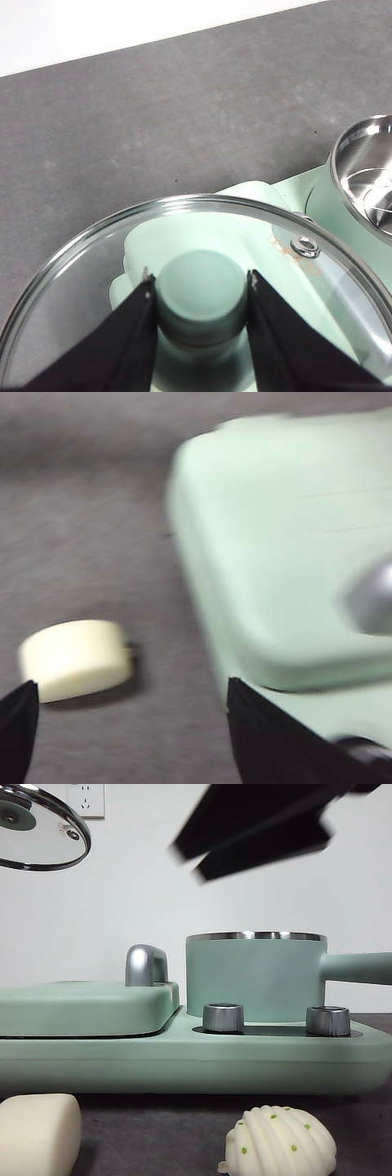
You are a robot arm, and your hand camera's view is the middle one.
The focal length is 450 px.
- Width of the smooth bun at column 76, row 659 greater than 3 cm? Write 1 for yes and 0 for no.
- 1
- real length of the smooth bun at column 76, row 659?
- approx. 7.6 cm
